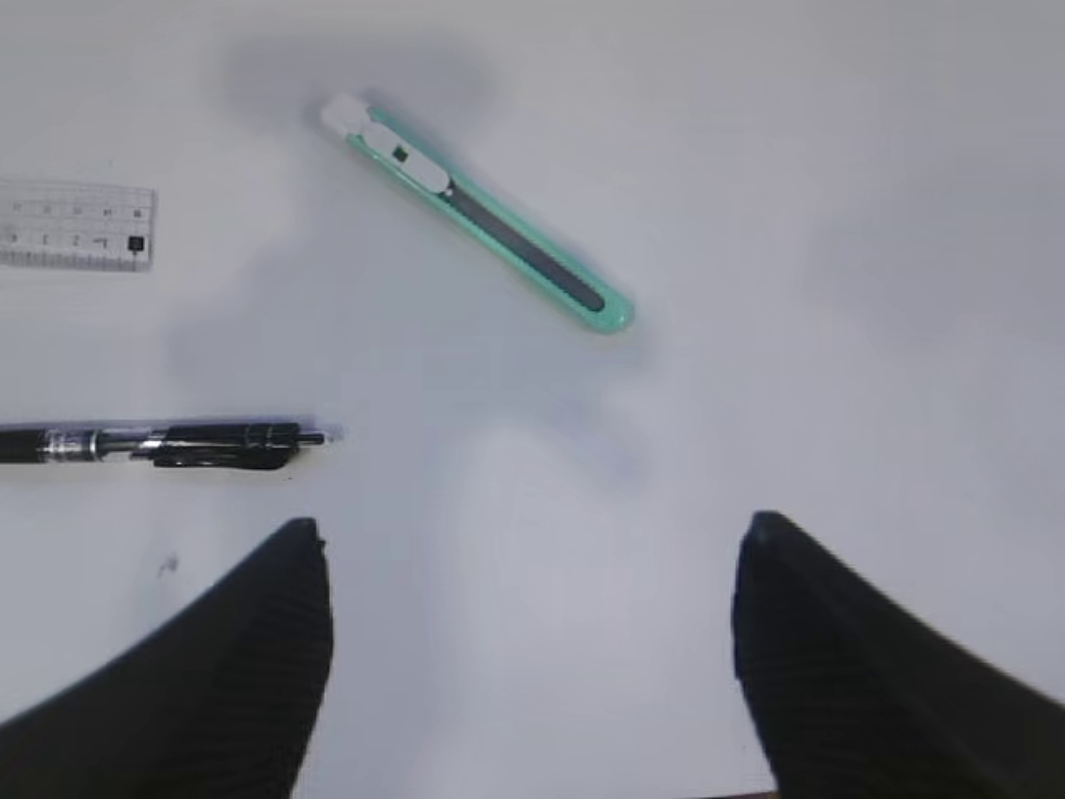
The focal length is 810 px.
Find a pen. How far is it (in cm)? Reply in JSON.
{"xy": [167, 445], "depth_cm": 27.7}
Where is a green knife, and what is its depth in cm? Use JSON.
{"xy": [478, 215], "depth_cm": 28.4}
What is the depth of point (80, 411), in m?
0.287
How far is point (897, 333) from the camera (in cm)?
29.1
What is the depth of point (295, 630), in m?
0.102
